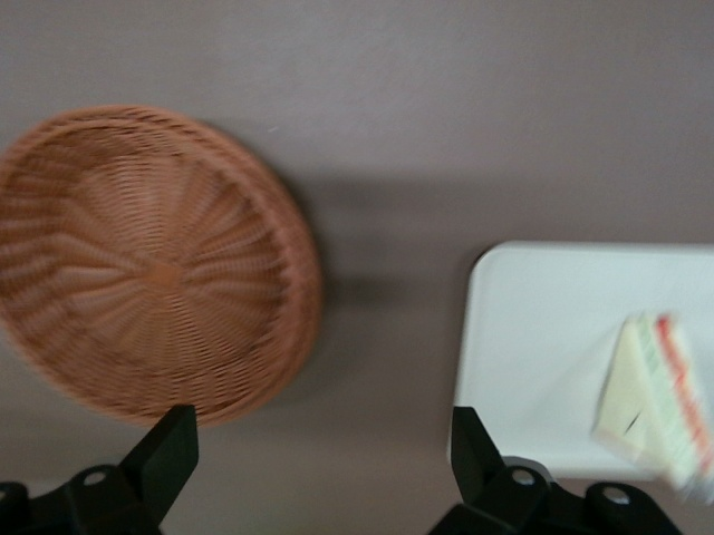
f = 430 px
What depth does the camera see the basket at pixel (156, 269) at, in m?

I'd estimate 0.410m.

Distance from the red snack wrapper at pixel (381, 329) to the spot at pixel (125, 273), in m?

I can't answer that: there isn't a red snack wrapper in the photo.

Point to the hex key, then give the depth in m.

I don't see the hex key anywhere in the frame.

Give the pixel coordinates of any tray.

(536, 336)

